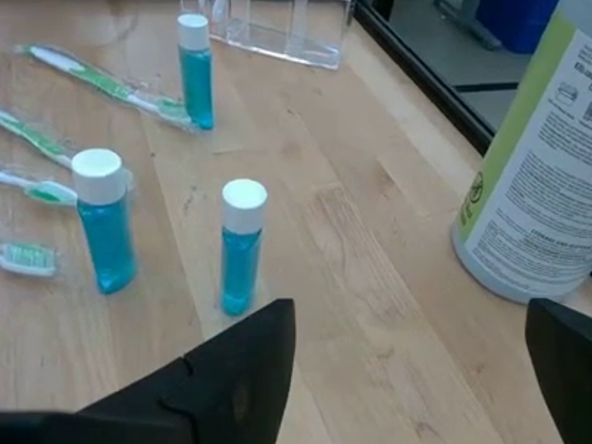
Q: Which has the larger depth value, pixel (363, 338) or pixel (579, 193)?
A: pixel (363, 338)
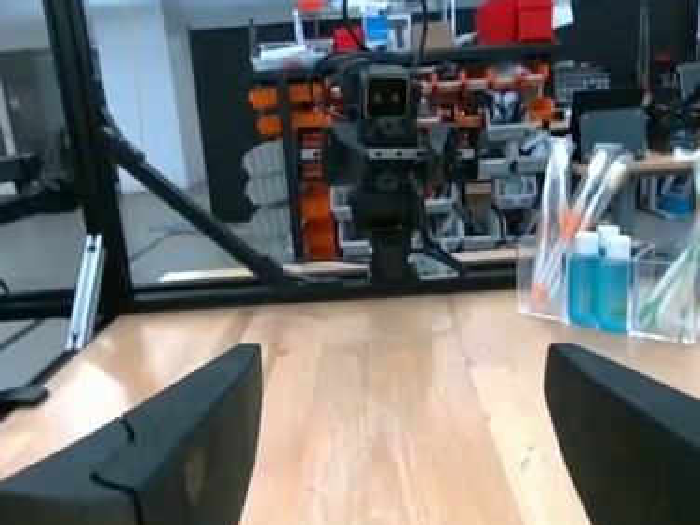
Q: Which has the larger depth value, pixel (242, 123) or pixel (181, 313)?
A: pixel (242, 123)
